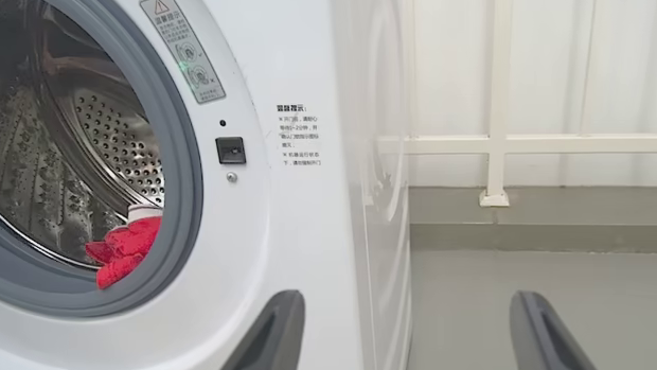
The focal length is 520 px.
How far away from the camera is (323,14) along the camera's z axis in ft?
1.138

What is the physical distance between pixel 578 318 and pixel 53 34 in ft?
3.039

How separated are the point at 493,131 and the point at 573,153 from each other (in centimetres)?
18.6

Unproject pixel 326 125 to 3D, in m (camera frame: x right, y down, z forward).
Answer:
(-0.001, -0.042, 0.374)

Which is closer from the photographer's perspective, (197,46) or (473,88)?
(197,46)

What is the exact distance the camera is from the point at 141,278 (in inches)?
19.02

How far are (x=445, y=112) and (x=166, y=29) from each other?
89.1cm

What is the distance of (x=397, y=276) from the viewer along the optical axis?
0.657 m

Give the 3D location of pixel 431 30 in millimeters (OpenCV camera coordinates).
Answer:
(226, -339, 1141)

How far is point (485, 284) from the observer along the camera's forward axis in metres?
0.994

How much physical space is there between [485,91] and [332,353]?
0.870 metres

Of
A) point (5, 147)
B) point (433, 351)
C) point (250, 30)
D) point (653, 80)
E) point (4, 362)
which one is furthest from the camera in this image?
point (653, 80)

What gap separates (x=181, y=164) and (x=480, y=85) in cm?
88.1

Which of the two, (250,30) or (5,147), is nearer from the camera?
(250,30)

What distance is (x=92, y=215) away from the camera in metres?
0.781

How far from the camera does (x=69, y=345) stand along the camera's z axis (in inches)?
21.16

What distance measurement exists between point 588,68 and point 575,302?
51.7 centimetres

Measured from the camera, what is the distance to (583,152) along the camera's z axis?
110.1 centimetres

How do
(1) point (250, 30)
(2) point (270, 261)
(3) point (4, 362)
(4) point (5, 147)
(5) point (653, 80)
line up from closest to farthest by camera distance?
(1) point (250, 30), (2) point (270, 261), (3) point (4, 362), (4) point (5, 147), (5) point (653, 80)

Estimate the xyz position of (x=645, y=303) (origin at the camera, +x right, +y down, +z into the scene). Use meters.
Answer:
(0.575, 0.215, 0.869)

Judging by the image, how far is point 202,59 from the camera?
1.301ft

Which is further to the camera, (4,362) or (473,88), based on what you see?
(473,88)

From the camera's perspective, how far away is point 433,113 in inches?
47.33
